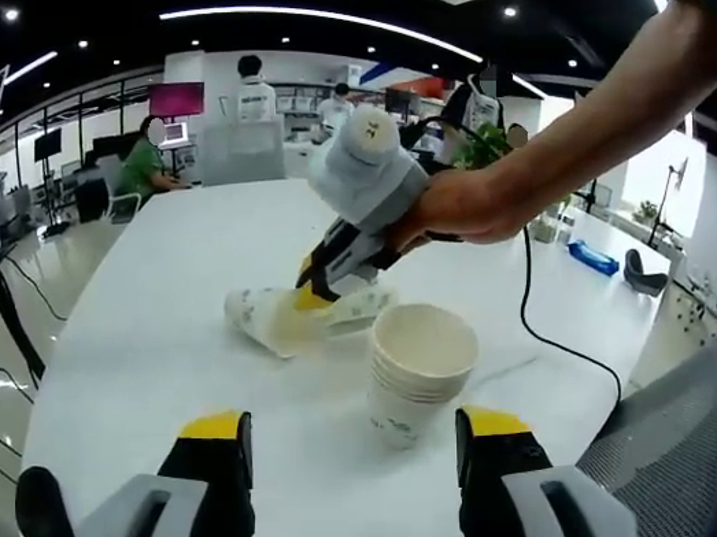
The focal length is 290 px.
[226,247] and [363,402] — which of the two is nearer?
[363,402]

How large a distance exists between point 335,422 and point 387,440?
0.05m

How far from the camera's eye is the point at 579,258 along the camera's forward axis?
654 mm

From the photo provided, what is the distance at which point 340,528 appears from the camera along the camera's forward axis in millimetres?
144

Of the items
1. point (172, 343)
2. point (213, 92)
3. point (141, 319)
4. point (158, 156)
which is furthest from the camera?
point (213, 92)

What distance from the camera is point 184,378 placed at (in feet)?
0.80

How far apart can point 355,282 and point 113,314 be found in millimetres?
363

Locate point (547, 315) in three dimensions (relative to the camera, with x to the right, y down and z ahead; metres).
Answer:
(0.313, 0.074, 0.402)

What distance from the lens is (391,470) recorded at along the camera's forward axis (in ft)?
0.63

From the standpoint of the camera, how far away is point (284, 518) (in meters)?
0.14

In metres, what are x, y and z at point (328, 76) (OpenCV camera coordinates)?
(-0.533, -3.580, 4.519)

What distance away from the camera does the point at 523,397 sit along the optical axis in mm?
258

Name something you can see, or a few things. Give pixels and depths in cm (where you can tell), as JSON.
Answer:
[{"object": "mesh chair", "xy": [680, 417]}, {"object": "white table", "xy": [139, 348], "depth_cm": 26.5}, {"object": "black cable", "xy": [551, 343]}, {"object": "single cup", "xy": [269, 318], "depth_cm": 27.2}]

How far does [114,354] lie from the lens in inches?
9.75

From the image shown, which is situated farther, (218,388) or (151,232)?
(151,232)

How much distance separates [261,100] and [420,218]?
2.34 meters

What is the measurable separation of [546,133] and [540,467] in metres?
0.21

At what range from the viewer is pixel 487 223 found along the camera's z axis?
0.19 metres
